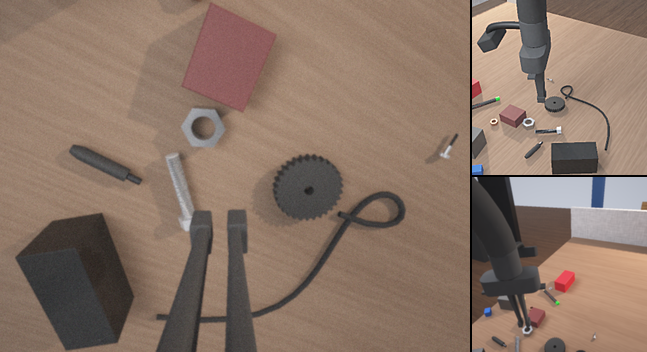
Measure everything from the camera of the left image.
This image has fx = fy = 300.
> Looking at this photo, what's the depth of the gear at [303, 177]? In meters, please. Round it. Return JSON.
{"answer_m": 0.22}
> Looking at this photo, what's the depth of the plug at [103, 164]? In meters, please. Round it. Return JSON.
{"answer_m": 0.21}
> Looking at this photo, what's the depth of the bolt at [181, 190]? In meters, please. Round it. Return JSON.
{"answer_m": 0.22}
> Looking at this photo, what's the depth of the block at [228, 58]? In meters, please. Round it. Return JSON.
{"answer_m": 0.17}
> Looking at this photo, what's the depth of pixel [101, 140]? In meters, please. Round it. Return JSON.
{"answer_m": 0.21}
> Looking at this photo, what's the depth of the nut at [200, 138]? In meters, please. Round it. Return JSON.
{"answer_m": 0.20}
